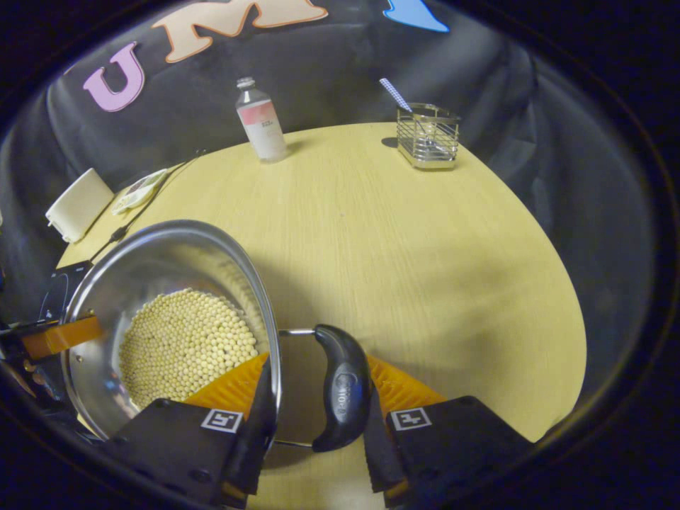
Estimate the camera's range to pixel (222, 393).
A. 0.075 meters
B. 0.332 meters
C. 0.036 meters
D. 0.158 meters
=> A
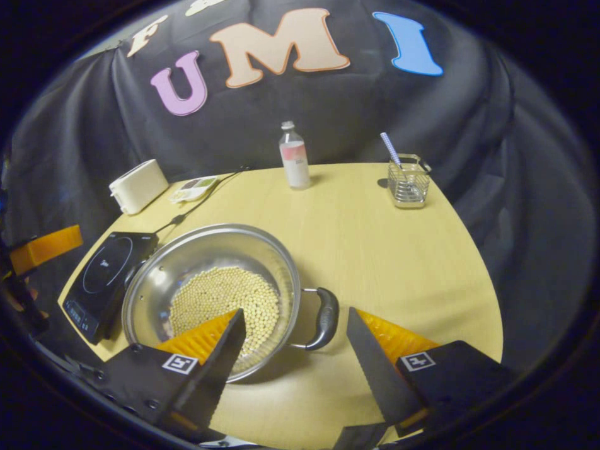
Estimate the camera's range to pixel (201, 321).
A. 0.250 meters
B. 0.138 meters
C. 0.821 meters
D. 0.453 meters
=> A
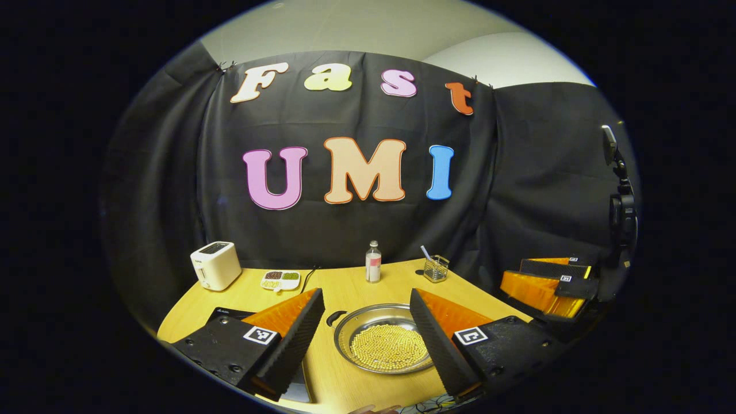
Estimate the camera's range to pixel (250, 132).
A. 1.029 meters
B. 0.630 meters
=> B
